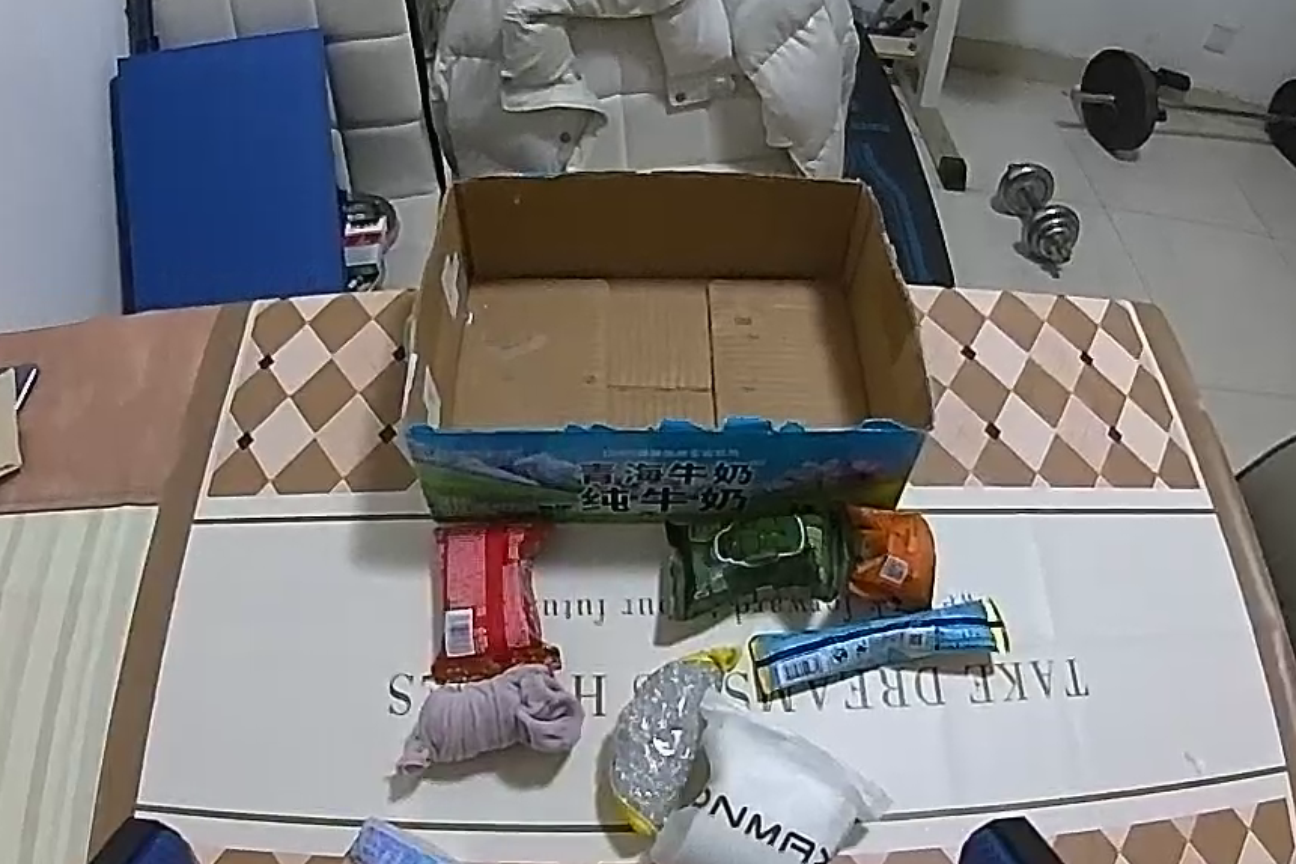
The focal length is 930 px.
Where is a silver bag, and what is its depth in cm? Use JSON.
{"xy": [657, 745], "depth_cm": 52.1}
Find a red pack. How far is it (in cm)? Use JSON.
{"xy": [489, 596], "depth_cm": 56.7}
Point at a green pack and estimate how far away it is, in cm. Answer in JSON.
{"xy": [744, 563], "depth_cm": 56.9}
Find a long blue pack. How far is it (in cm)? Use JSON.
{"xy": [876, 646], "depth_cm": 54.9}
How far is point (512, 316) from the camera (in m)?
0.693
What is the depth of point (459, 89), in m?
1.082
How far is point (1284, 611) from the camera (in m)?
0.575
